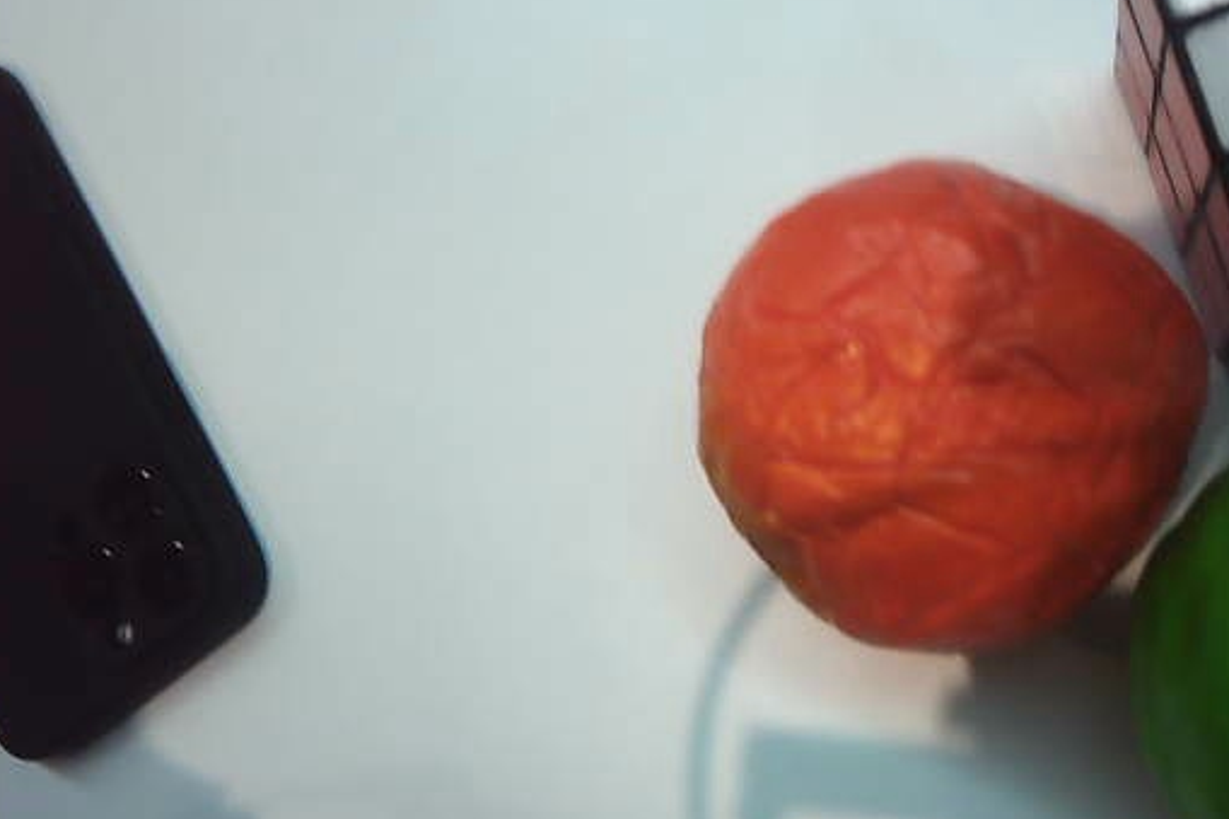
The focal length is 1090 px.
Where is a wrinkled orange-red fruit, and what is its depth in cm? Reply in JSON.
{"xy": [954, 373], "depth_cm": 13.2}
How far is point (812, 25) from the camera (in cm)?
21.2
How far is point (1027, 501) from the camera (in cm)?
13.7
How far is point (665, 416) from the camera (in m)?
0.217
